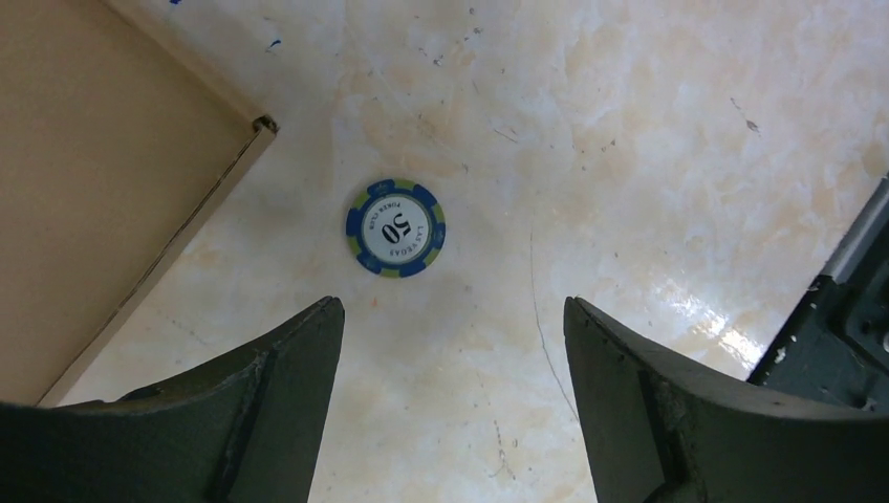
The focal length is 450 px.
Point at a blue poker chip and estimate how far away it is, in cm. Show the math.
Location: (396, 215)
Opposite edges: (346, 227), (445, 227)
Apparent span = 445 − 346 = 99 px
True span ≈ 4.0 cm
Distance from the camera = focal length × true span / apparent span = 450 × 4.0 / 99 = 18.2 cm
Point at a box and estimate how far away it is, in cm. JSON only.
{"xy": [134, 138], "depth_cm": 15.7}
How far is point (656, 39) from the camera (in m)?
0.200
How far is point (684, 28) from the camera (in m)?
0.202
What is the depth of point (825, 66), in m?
0.223
